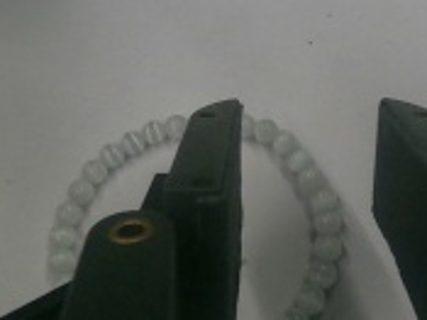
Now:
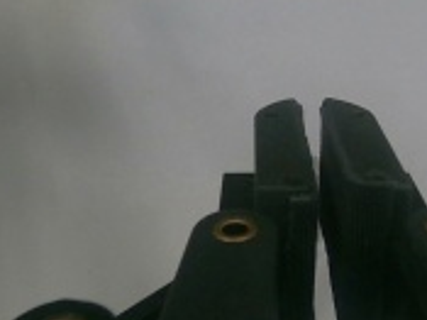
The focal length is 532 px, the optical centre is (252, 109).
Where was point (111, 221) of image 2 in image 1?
[40, 116]
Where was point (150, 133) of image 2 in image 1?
[98, 4]
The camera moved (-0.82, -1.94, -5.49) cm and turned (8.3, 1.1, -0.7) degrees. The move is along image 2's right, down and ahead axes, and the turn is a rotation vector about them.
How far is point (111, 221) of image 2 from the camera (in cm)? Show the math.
Same point in image 1: (40, 116)
Lens distortion: small
Corrected for the turn = (40, 116) rotated by (-8.3, -1.1, 0.7) degrees = (25, 191)
Shift in x = 25 − 111 = -86 px
Pixels from centre = 25 − 252 = -227 px
Depth = (focal length × move right − pixels from centre × move ahead) ÷ shift = (532 × (-0.82) − (-227) × (-5.49)) ÷ (-86) = (-436.24 − 1246.23) ÷ (-86) = -1682.47 ÷ (-86) = 19.6 cm
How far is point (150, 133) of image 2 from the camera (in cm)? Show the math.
Same point in image 1: (98, 4)
Lens distortion: small
Corrected for the turn = (98, 4) rotated by (-8.3, -1.1, 0.7) degrees = (91, 80)
Shift in x = 91 − 150 = -59 px
Pixels from centre = 91 − 252 = -161 px
Depth = (focal length × move right − pixels from centre × move ahead) ÷ shift = (532 × (-0.82) − (-161) × (-5.49)) ÷ (-59) = (-436.24 − 883.89) ÷ (-59) = -1320.13 ÷ (-59) = 22.4 cm
